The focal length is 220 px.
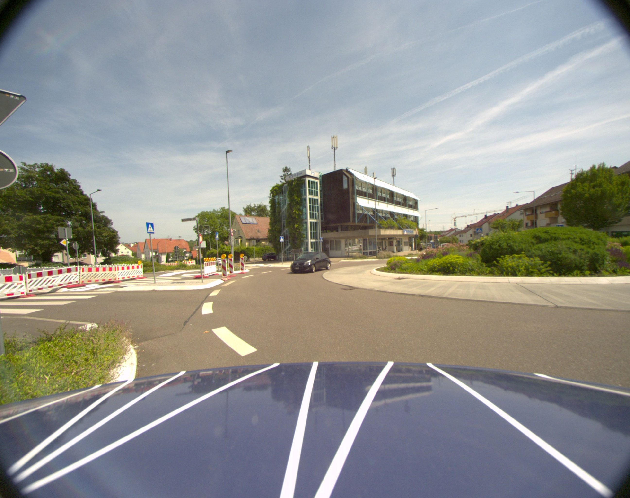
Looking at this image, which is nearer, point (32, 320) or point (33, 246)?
point (32, 320)

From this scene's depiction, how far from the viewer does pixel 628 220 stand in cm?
2665

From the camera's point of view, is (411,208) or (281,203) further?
(411,208)

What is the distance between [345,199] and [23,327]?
106 feet

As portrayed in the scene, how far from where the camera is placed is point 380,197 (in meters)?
40.3

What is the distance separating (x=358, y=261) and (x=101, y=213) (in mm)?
36778

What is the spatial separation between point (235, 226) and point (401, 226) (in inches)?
1673

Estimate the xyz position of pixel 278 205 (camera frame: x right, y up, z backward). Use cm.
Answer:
(-644, 783, -3775)

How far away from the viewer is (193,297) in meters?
8.57

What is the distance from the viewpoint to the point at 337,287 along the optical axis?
9409mm

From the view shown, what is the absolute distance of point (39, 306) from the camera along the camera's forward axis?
27.8 feet

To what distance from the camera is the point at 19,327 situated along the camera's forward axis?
5379 millimetres

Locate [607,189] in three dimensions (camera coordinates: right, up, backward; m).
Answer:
(30.68, 6.54, -23.28)

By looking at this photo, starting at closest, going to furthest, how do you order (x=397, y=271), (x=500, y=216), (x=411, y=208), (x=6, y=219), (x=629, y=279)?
(x=629, y=279) < (x=397, y=271) < (x=6, y=219) < (x=411, y=208) < (x=500, y=216)

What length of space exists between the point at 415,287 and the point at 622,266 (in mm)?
6638

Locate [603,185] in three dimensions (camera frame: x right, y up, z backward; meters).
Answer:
(30.95, 7.12, -23.80)

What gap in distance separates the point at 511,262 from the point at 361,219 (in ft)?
91.0

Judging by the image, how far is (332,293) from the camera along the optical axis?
822cm

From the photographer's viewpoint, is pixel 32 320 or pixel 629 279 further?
pixel 629 279

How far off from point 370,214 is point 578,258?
31093mm

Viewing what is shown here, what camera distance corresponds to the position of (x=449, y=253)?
12.0m

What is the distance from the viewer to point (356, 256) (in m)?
28.5

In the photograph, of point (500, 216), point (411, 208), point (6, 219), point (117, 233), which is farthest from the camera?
point (500, 216)
